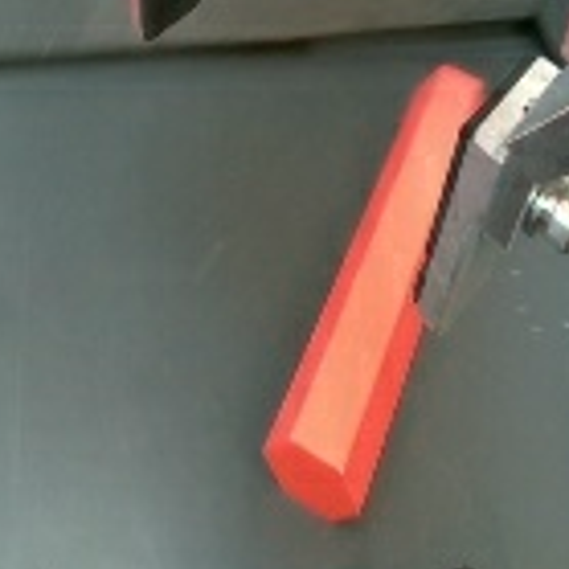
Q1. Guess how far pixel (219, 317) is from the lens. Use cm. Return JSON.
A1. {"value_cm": 24}

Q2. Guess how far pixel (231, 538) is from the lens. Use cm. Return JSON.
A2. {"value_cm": 21}

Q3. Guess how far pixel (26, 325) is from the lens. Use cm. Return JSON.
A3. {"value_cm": 23}

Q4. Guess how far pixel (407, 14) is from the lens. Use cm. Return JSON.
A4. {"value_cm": 32}

